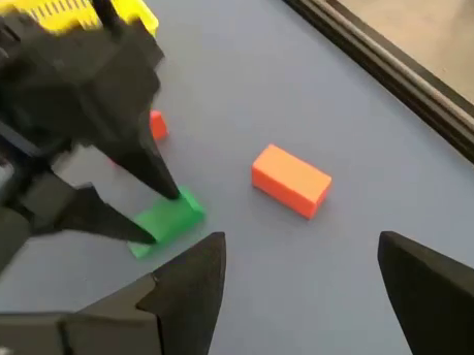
(1) What distance is the green cube at (172, 216) from the camera at?
Solution: Around 10.4 inches.
(2) What distance is the salmon block at (287, 179) from the camera at?
Solution: Around 10.4 inches.
(3) What distance is the yellow tray at (56, 21) from the camera at?
Solution: Around 13.8 inches.
(4) Can you estimate how wide the salmon block at (287, 179) actually is?
Solution: roughly 1.5 inches
(5) How long would the salmon block at (287, 179) be if I held it up to a ruler?
Solution: around 2.5 inches
(6) Compute the norm of the vector from the green cube at (172, 216) to the salmon block at (287, 179).
Solution: Around 3.7 inches, point to point.
